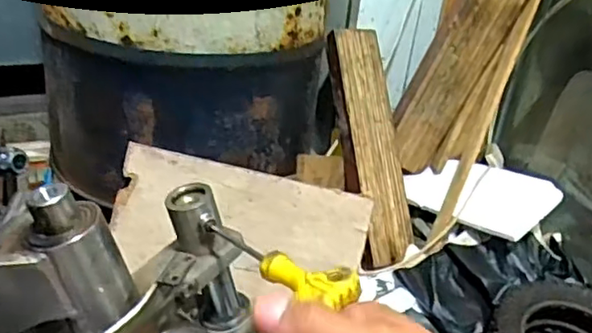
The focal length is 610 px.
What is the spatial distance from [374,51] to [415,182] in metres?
0.304

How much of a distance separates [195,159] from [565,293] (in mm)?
673

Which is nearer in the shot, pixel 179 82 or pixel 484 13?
pixel 179 82

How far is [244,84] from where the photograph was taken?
1063 mm

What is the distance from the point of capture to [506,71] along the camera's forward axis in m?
1.216

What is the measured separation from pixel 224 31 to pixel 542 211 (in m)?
0.649

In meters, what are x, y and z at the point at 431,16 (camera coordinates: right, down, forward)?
(0.296, -0.327, 1.334)

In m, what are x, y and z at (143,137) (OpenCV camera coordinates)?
(-0.268, -0.050, 1.076)

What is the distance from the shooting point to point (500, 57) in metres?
1.217

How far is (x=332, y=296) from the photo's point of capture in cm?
33.7

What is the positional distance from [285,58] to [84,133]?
1.284 ft

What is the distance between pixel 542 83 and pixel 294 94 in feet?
2.714

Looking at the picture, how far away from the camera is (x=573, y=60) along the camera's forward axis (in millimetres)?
1302

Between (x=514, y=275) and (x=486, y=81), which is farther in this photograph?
(x=486, y=81)

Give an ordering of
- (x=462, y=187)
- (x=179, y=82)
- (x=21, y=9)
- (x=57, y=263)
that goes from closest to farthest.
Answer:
(x=57, y=263)
(x=179, y=82)
(x=462, y=187)
(x=21, y=9)

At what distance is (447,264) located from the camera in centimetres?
109.1

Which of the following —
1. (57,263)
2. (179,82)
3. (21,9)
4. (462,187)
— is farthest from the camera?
(21,9)

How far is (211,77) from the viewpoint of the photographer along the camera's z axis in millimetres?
1034

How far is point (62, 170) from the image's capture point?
3.956 feet

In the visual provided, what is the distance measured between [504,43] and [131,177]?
0.762 m

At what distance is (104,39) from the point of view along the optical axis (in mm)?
1006

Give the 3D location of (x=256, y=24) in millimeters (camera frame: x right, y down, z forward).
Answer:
(-67, -238, 1026)
